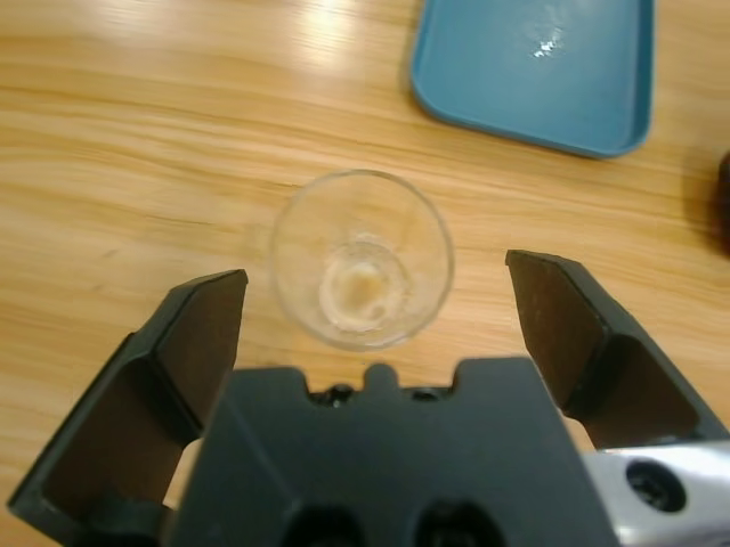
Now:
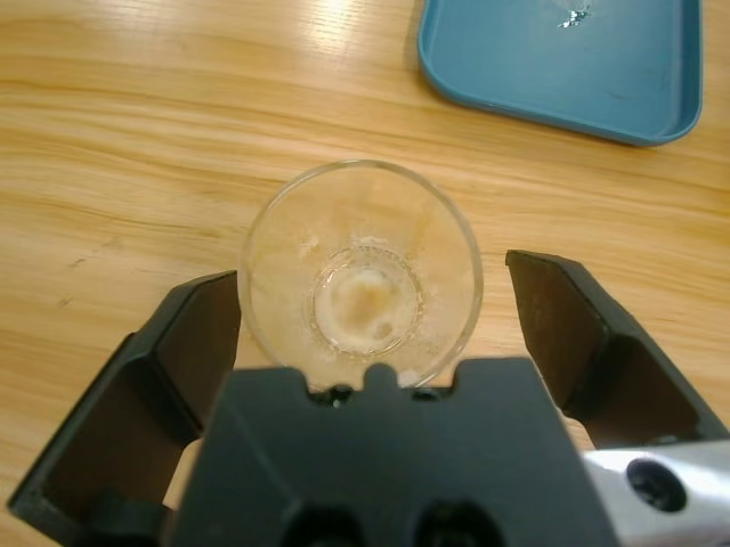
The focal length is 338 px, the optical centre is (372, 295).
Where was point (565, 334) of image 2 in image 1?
on the gripper
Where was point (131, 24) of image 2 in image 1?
[151, 42]
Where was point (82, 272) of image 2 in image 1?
[104, 262]
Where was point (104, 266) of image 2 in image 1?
[125, 256]
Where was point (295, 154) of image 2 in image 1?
[300, 161]
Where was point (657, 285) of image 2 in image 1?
[613, 278]
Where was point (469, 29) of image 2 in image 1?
[451, 57]
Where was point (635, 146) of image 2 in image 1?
[594, 158]
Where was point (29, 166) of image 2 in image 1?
[54, 166]
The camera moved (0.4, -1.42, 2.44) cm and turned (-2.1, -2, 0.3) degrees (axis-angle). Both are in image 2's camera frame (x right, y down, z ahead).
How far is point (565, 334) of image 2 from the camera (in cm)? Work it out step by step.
Match in image 1: it moves with the camera, so can't triangulate
Depth ≈ 8.8 cm
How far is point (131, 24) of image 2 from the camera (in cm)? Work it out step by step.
Match in image 1: (151, 42)
Lens distortion: too large to triangulate
Depth ≈ 20.2 cm
